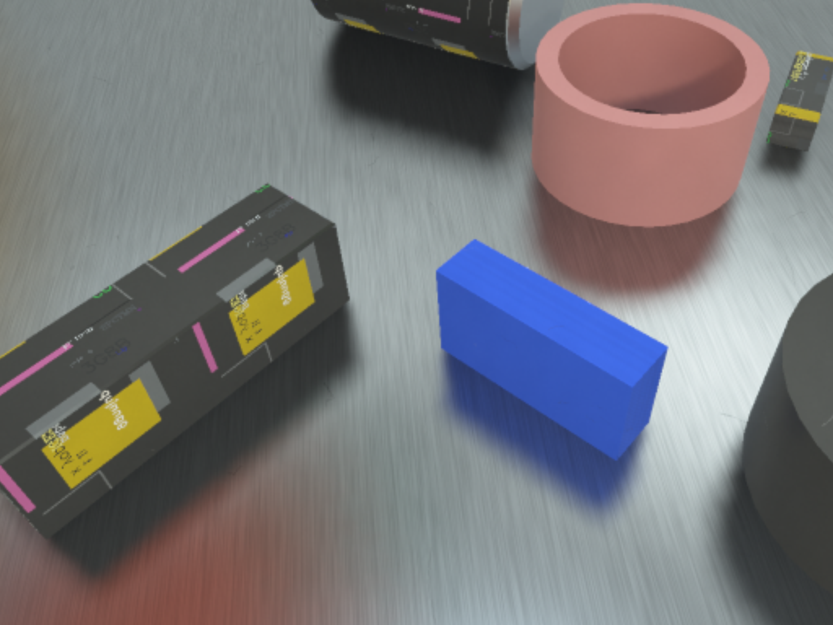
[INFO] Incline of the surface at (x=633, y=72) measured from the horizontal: 90 deg
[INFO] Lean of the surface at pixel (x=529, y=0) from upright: 1 deg
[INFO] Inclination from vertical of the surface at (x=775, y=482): 0 deg
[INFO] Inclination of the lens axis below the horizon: 47 deg
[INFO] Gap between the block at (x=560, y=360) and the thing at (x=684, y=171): 0.074 m
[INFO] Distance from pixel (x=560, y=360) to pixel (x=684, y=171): 0.114 m
